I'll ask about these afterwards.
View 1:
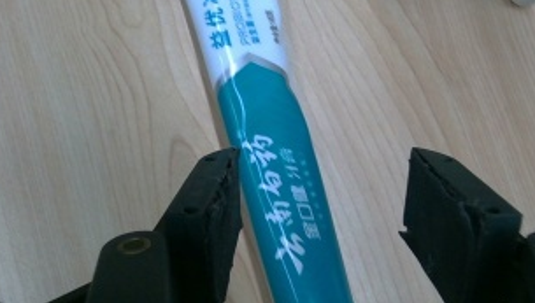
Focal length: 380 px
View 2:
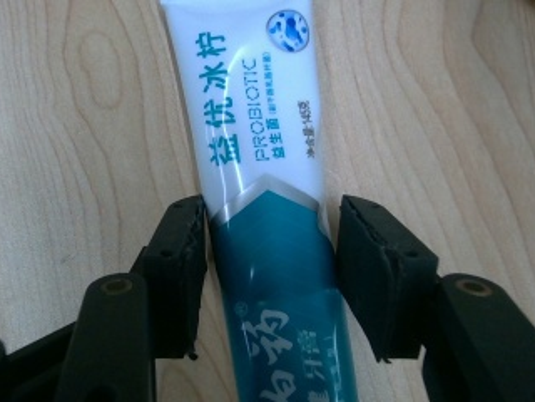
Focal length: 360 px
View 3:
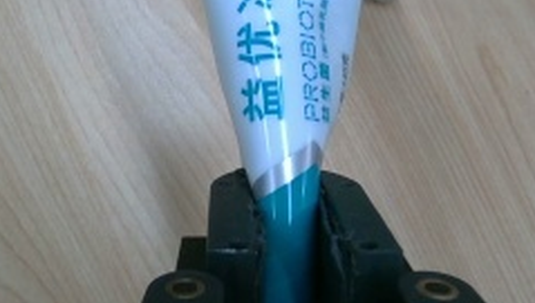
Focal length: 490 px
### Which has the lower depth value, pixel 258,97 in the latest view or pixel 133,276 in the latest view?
Pixel 258,97 in the latest view is nearer.

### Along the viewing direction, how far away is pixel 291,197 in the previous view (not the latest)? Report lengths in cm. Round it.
Roughly 8 centimeters from the viewpoint.

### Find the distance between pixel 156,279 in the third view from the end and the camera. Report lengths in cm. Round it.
Pixel 156,279 in the third view from the end sits about 6 centimeters away.

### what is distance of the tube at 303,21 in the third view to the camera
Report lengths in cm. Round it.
9 centimeters or so.

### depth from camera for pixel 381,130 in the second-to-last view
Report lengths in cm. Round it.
Maybe 12 centimeters.

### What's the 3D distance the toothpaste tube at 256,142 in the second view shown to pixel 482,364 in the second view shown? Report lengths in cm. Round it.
Just about 6 centimeters.

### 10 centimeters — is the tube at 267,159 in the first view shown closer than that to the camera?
No

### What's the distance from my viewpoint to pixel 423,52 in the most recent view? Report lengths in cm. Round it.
It's about 22 centimeters away.

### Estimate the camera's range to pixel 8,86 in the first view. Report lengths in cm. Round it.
16 centimeters, roughly.

